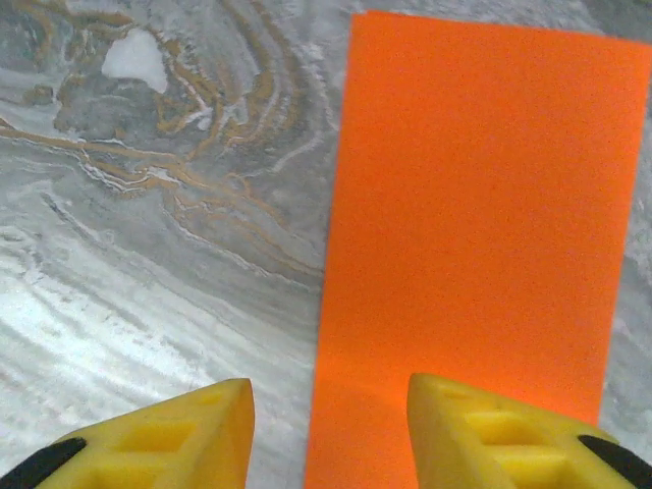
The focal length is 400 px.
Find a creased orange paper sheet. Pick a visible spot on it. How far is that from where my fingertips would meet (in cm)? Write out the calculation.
Where the fingertips would meet: at (331, 395), depth ≈ 9.3 cm
Creased orange paper sheet: at (490, 142), depth ≈ 13.2 cm
Forward = object depth − fingertip depth = 13.2 − 9.3 = 3.9 cm
Right of the fingertips ≈ 5.3 cm
Down from the fingertips ≈ -7.0 cm
Distance = √(forward² + right² + down²) = √(3.9² + 5.3² + (-7.0)²) = 9.6 cm
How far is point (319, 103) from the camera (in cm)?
13.0
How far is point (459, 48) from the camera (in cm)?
13.0
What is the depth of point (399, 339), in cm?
13.7
